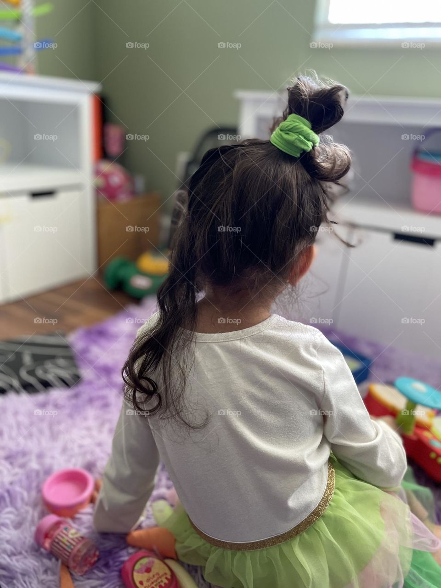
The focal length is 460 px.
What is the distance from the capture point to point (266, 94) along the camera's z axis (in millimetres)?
1363

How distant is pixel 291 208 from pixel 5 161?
65.8 inches

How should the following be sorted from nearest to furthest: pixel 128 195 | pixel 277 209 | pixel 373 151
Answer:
pixel 277 209
pixel 373 151
pixel 128 195

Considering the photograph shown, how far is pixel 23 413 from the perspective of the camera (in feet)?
3.29

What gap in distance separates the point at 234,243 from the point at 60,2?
146cm

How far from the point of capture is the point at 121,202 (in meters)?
1.91

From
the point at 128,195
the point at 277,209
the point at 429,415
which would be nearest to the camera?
the point at 277,209

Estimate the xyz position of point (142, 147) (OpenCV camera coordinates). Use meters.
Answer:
(-0.36, -0.68, 2.11)

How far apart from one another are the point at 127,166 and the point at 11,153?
1.70 ft

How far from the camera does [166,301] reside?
0.52 metres

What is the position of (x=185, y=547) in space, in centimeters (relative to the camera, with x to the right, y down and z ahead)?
(-5, 36, 65)

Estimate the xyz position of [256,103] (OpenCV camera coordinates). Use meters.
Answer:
(0.11, -0.60, 1.43)

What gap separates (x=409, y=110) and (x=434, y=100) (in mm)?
67

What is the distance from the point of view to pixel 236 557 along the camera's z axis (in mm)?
564

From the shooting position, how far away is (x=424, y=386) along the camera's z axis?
33.1 inches

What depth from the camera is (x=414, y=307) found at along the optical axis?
3.86 feet

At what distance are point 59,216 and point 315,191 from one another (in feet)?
4.56

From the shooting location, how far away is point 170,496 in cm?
79

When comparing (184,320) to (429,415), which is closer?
(184,320)

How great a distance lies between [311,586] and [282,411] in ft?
0.68

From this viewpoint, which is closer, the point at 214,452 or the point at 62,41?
the point at 214,452

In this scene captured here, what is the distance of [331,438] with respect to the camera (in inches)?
22.0
